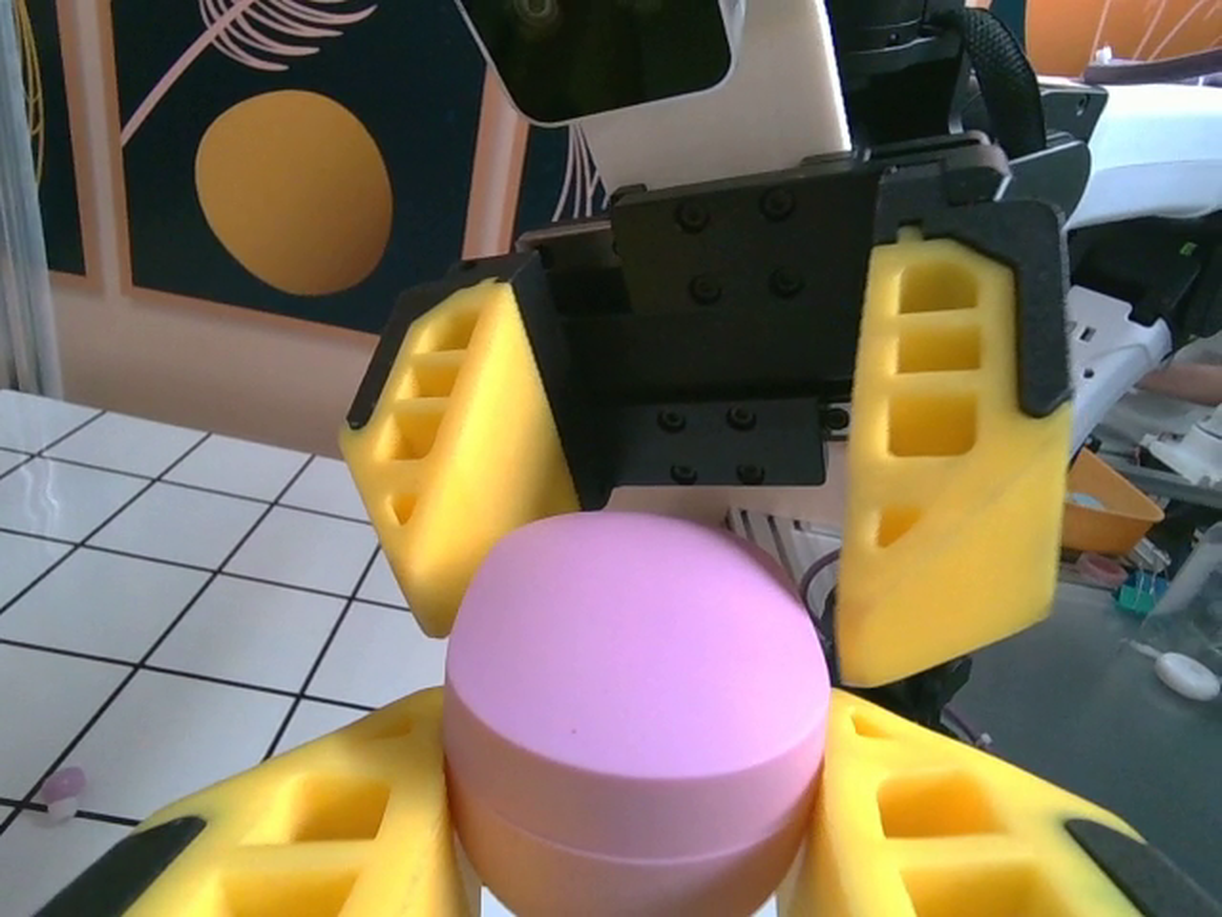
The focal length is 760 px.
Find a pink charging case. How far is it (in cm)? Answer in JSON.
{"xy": [634, 721], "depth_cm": 6.8}
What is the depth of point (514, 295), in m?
0.142
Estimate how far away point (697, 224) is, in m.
0.144
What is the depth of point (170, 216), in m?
0.690
